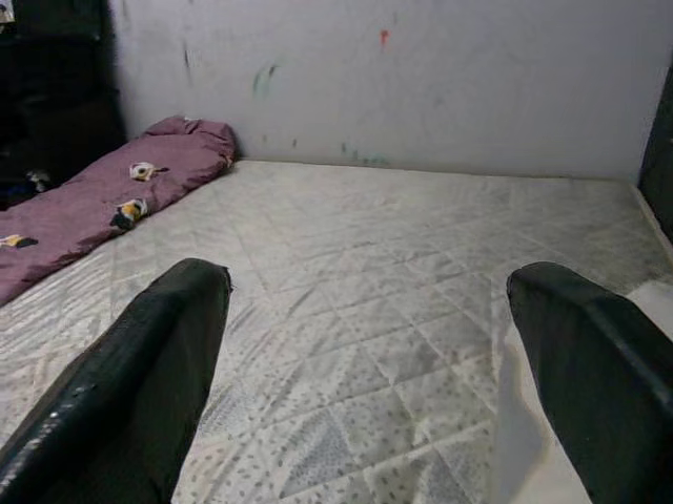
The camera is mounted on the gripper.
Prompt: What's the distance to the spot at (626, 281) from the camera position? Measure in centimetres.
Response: That's 75.1 centimetres.

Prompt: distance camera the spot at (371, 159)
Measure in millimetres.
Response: I'd say 1395 millimetres.

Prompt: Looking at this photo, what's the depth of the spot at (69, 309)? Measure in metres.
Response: Roughly 0.817 metres.

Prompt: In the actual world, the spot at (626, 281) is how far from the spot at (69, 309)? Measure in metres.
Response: ~1.027 metres

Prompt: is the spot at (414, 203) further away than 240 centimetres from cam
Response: No.

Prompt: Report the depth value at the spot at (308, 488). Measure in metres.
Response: 0.468 metres, roughly.

